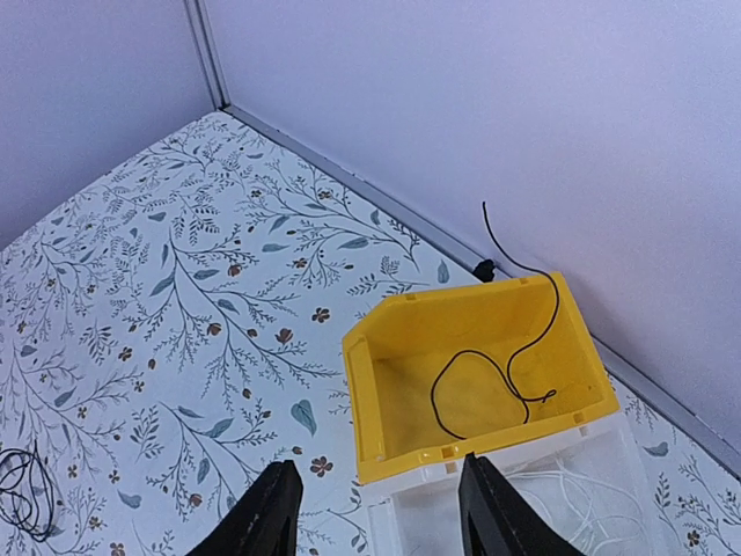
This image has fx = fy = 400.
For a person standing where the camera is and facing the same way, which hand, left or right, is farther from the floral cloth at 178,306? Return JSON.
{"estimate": "right"}
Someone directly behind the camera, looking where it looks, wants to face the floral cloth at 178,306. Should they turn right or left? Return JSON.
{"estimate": "left"}
